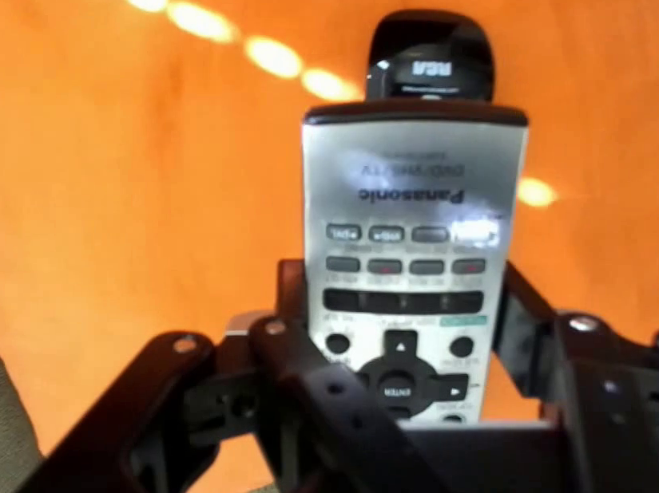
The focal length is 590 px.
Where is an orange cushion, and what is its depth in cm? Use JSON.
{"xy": [106, 124], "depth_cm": 24.2}
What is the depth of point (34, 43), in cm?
23.5
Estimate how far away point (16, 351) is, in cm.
30.4
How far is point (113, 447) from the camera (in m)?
0.089
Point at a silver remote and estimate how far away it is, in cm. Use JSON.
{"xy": [411, 160], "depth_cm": 13.2}
